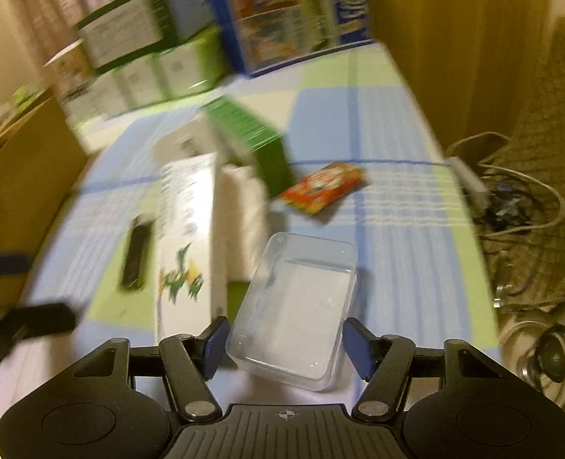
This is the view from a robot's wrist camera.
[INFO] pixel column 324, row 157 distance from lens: 11 in
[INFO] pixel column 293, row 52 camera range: 18 in
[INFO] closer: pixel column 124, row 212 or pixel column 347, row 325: pixel column 347, row 325
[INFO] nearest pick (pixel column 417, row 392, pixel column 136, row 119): pixel column 417, row 392
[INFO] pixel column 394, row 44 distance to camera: 21 in
